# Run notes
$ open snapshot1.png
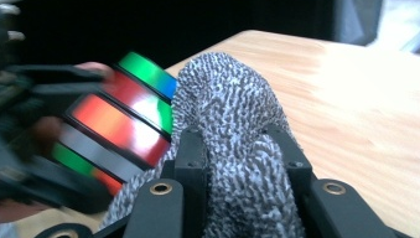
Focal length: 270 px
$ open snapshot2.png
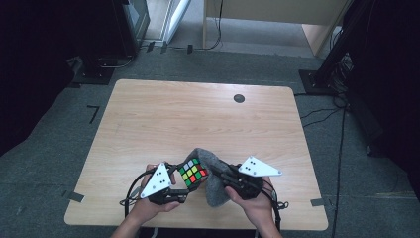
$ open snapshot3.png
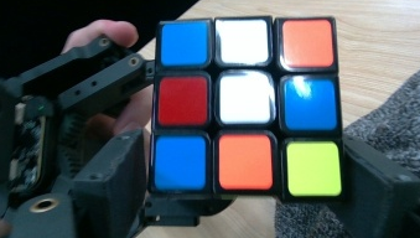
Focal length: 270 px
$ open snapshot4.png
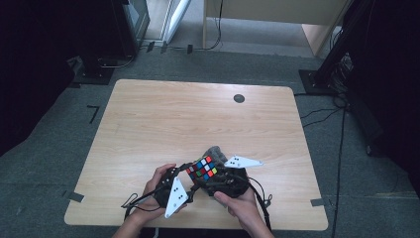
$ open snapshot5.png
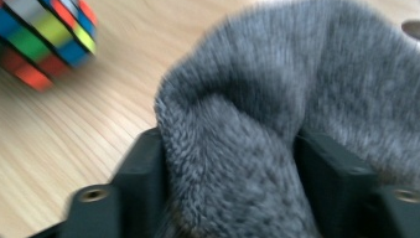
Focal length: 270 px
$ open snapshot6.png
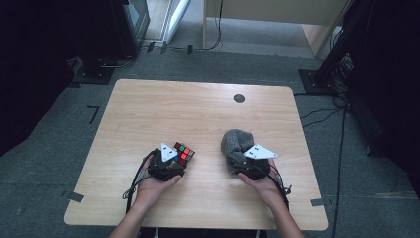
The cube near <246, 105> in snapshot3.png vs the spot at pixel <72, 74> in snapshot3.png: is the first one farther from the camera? No
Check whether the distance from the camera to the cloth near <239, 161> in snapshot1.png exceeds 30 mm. Yes
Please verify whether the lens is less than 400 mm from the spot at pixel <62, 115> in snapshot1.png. Yes
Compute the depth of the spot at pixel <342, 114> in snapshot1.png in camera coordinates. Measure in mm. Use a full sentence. From where the picture was taken, the spot at pixel <342, 114> in snapshot1.png is about 354 mm away.
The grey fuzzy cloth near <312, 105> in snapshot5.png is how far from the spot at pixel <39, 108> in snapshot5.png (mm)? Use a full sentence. The distance of the spot at pixel <39, 108> in snapshot5.png from the grey fuzzy cloth near <312, 105> in snapshot5.png is about 194 mm.
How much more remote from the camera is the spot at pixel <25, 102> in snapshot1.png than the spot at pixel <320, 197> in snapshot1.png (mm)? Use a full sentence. The additional distance from the camera to the spot at pixel <25, 102> in snapshot1.png, beyond the spot at pixel <320, 197> in snapshot1.png, is 101 mm.
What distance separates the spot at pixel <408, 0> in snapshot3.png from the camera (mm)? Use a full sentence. The spot at pixel <408, 0> in snapshot3.png has a depth from the camera of 276 mm.
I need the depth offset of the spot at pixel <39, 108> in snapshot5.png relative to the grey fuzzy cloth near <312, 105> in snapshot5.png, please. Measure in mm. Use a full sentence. The spot at pixel <39, 108> in snapshot5.png is more remote from the camera than the grey fuzzy cloth near <312, 105> in snapshot5.png by 89 mm.
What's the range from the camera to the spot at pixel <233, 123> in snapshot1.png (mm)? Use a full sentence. Looking through the camera, the spot at pixel <233, 123> in snapshot1.png is about 84 mm away.
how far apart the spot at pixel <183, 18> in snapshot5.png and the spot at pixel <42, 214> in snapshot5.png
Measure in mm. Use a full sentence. The spot at pixel <42, 214> in snapshot5.png lies at a distance from the spot at pixel <183, 18> in snapshot5.png of about 228 mm.
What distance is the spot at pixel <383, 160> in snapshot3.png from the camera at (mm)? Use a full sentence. The range from the camera to the spot at pixel <383, 160> in snapshot3.png is 71 mm.
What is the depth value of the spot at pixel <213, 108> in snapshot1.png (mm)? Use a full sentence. Looking through the camera, the spot at pixel <213, 108> in snapshot1.png is about 89 mm away.
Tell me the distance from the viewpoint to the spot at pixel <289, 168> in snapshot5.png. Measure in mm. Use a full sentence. Measured from the camera, the spot at pixel <289, 168> in snapshot5.png is 84 mm away.
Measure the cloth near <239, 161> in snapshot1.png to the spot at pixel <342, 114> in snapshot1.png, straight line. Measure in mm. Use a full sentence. The direct distance between the cloth near <239, 161> in snapshot1.png and the spot at pixel <342, 114> in snapshot1.png works out to 325 mm.
